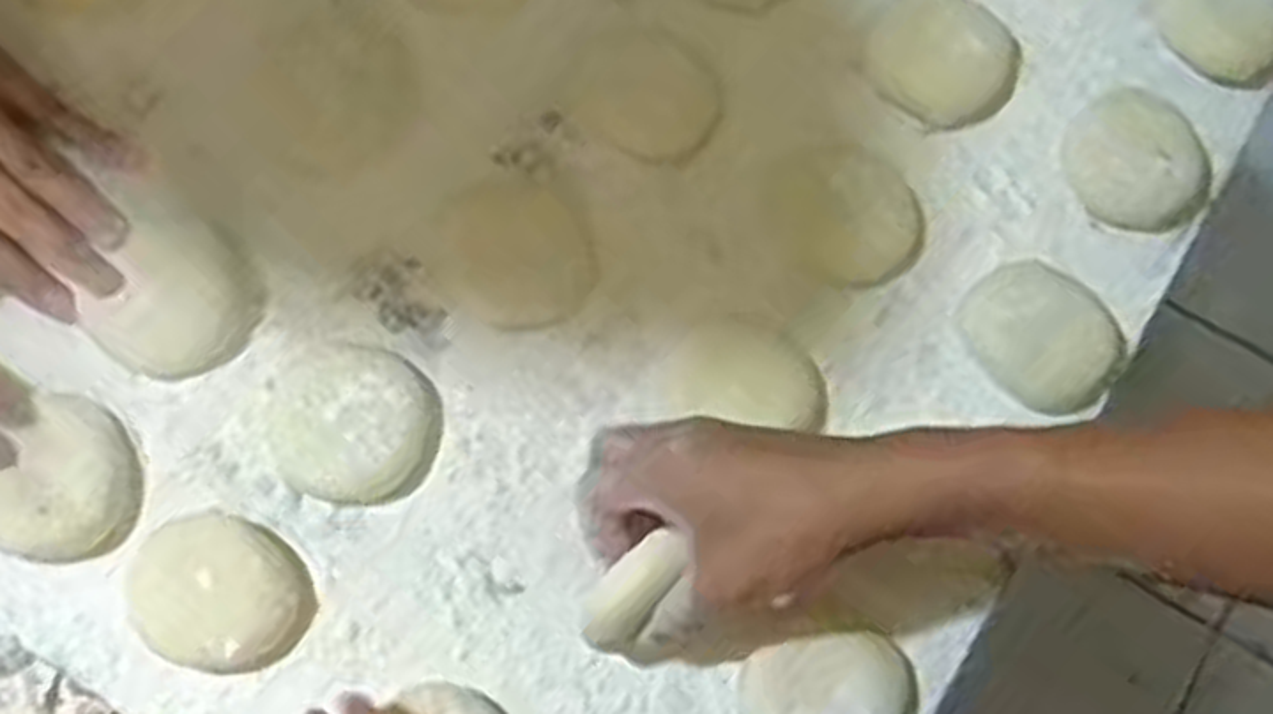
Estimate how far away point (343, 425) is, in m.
0.558
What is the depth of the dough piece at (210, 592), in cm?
54.4
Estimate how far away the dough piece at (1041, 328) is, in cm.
59.7
